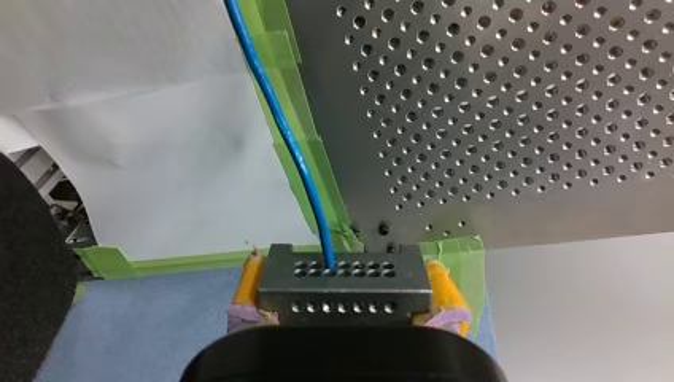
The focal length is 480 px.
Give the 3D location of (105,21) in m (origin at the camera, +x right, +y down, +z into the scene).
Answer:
(-0.180, -0.141, 0.370)

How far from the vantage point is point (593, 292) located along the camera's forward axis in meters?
0.642

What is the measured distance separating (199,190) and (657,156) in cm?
39.3

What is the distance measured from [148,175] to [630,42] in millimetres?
417

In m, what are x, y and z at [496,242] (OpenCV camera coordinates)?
(0.148, 0.036, 0.450)

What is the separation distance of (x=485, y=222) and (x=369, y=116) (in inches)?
5.87

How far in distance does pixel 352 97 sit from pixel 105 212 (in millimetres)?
321

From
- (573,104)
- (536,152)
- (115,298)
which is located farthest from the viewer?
(115,298)

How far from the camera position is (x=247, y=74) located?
0.371 m

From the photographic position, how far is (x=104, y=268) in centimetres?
58.4

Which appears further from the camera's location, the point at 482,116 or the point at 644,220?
the point at 644,220

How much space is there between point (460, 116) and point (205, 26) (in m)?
0.201

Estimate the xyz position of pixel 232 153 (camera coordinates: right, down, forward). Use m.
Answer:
(-0.095, -0.045, 0.427)

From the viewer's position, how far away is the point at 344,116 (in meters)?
0.382

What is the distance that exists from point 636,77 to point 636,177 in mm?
90

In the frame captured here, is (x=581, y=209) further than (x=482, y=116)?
Yes

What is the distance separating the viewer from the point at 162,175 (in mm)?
466

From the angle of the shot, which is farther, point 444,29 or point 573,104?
point 573,104

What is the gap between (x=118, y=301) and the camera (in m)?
0.642

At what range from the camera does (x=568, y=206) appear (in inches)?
16.13

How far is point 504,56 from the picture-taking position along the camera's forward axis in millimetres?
331

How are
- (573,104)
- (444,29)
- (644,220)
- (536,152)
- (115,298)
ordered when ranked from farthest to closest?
(115,298) > (644,220) > (536,152) > (573,104) > (444,29)

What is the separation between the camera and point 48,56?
0.408m
